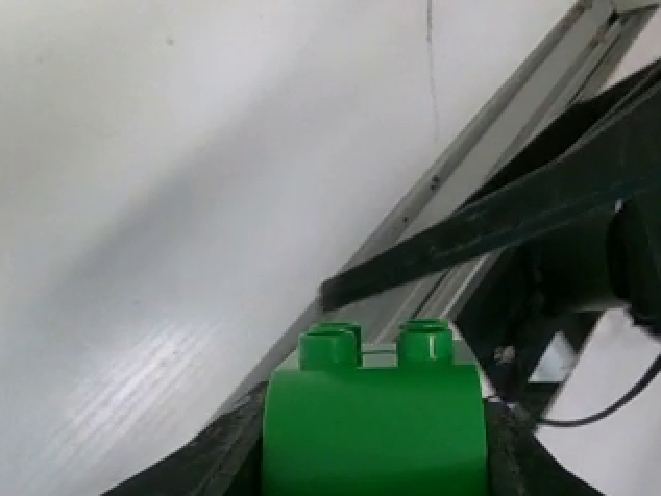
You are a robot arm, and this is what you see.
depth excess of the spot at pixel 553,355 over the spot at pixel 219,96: 148 mm.
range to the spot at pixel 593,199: 122 mm.
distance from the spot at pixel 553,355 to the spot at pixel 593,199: 438 mm.
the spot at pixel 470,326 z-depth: 476 mm.
